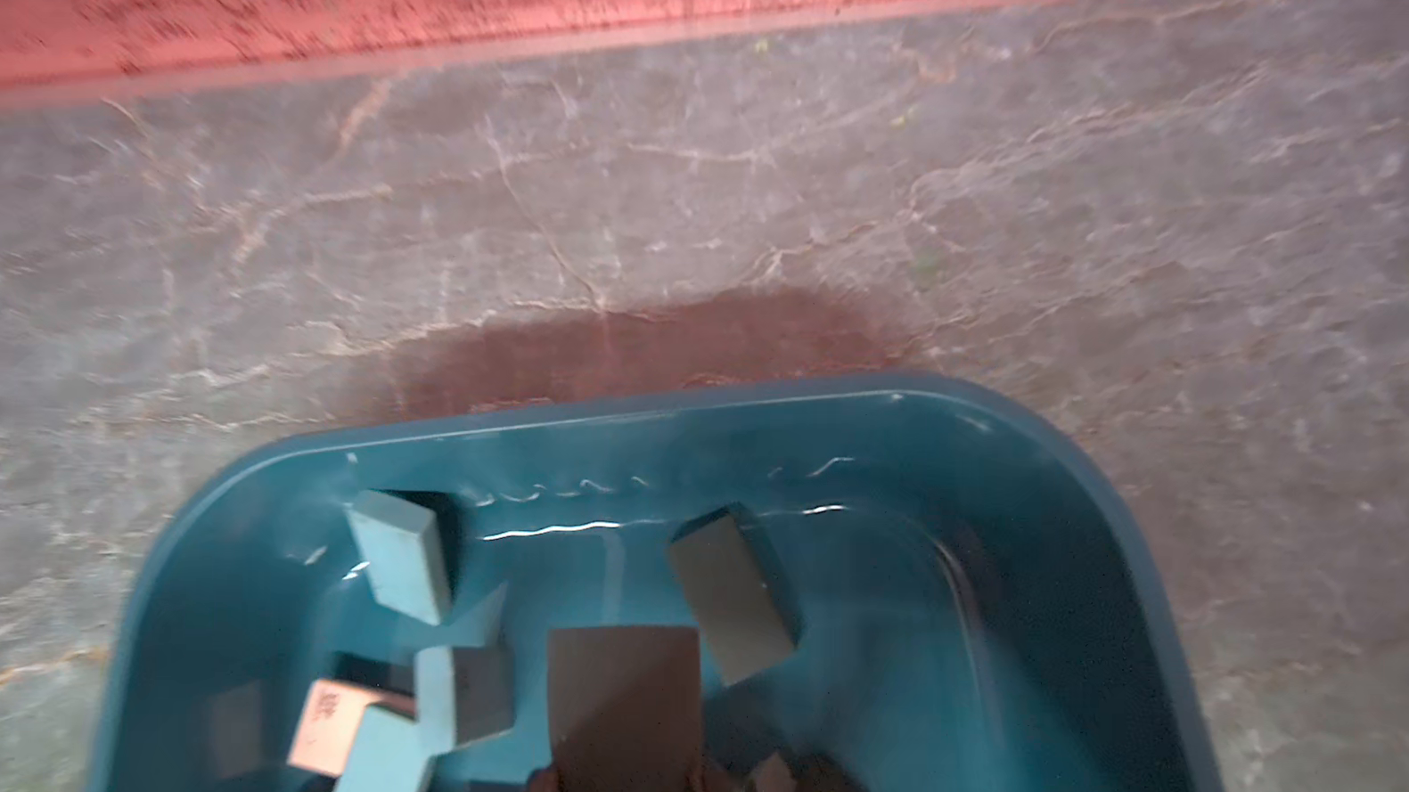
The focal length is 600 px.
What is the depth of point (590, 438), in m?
0.16
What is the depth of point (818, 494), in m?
0.19
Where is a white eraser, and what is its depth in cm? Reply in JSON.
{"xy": [395, 529], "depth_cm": 17.5}
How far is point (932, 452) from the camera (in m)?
0.16
